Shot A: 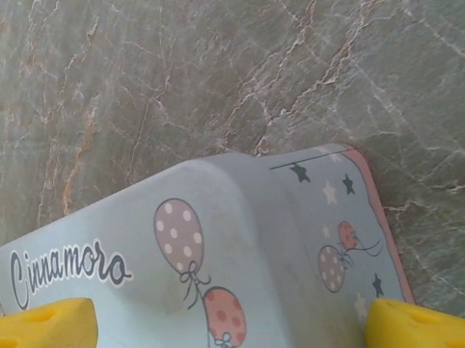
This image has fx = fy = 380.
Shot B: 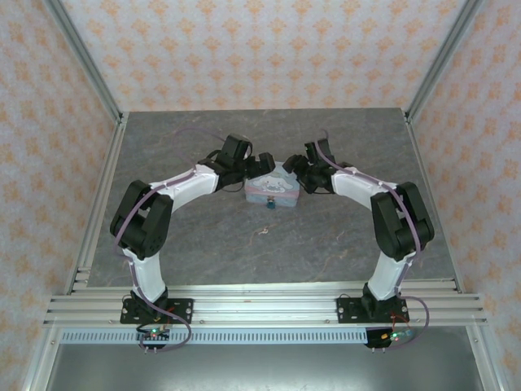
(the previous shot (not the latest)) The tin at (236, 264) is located 0.025 m from the end effector's fingertips.
